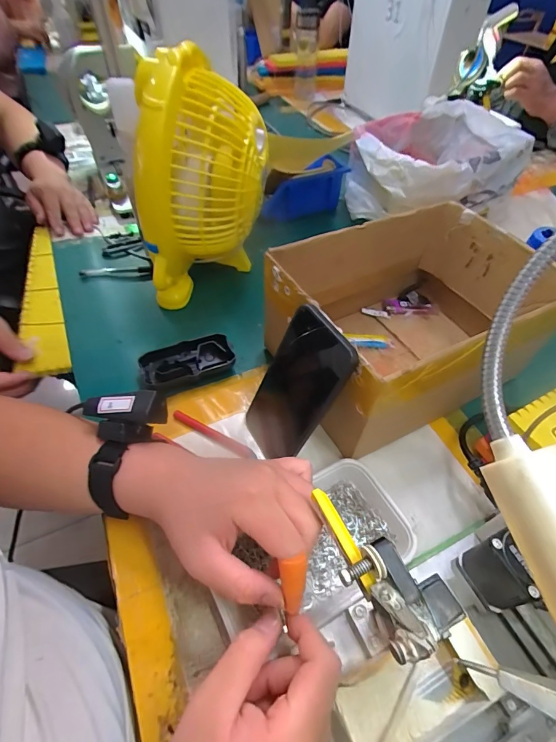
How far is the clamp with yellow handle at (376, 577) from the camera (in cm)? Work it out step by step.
Opposite edges: (317, 488), (418, 661)
True span ≈ 12.2 cm
Span in the image = √((418 − 317)² + (661 − 488)²) = 200 px
Focal length ≈ 380 px
Depth = focal length × true span ÷ span in the image = 380 × 12.2 ÷ 200 = 23.2 cm
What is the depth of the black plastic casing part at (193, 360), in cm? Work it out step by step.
Opposite edges: (140, 379), (234, 352)
True span ≈ 12.0 cm
Span in the image = √((234 − 140)² + (379 − 352)²) = 98 px
Depth = focal length × true span ÷ span in the image = 380 × 12.0 ÷ 98 = 46.5 cm
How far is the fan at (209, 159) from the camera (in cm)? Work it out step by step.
Opposite edges: (183, 41), (183, 307)
True span ≈ 34.3 cm
Span in the image = 307 − 41 = 266 px
Depth = focal length × true span ÷ span in the image = 380 × 34.3 ÷ 266 = 49.0 cm
